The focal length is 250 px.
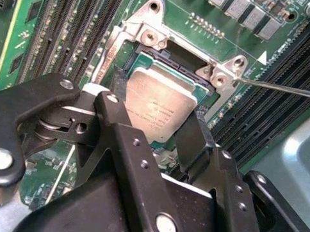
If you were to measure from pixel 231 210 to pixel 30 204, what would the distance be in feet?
0.607

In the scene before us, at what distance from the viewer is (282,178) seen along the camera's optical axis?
0.166 metres

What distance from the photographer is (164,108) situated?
0.149 meters

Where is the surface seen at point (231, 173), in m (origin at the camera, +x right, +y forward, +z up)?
(0.030, 0.103, -0.023)

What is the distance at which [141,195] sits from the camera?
0.213 feet

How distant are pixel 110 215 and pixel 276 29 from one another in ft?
0.391

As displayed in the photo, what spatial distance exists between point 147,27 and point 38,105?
72 millimetres

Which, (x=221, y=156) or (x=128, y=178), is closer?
(x=128, y=178)

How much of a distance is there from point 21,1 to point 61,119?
0.048 meters

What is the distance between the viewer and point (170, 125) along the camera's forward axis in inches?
6.13

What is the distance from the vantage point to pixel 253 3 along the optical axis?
124 mm

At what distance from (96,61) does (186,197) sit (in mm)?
92

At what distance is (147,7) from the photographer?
0.418 feet

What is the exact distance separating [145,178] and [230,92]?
3.96 inches

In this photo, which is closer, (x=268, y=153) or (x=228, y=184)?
(x=228, y=184)

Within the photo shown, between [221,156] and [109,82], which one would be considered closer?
[221,156]

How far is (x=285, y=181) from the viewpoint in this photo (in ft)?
0.534

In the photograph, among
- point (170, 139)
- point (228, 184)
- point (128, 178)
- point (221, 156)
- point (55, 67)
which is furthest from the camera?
point (170, 139)

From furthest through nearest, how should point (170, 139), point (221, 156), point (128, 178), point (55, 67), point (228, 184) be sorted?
point (170, 139) > point (55, 67) > point (221, 156) > point (228, 184) > point (128, 178)

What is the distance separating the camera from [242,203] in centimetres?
8.9

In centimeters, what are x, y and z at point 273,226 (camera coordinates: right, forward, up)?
(4.6, 10.2, -4.3)

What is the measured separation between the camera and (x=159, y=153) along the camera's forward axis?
0.174m

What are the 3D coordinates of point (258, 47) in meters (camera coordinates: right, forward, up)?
(0.056, 0.141, 0.037)
